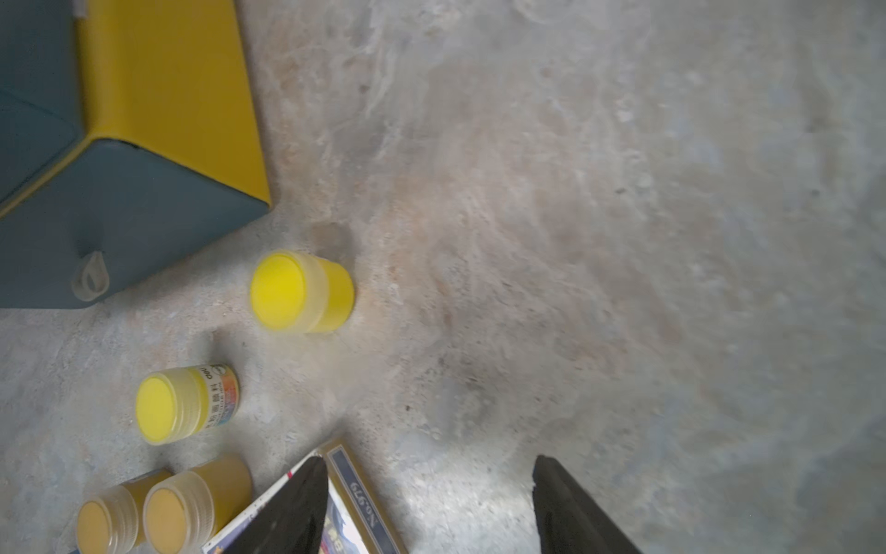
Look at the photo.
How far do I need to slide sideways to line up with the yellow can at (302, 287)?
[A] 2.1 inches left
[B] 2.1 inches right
A
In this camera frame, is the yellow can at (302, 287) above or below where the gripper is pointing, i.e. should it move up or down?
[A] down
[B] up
B
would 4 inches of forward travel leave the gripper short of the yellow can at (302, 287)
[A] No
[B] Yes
A
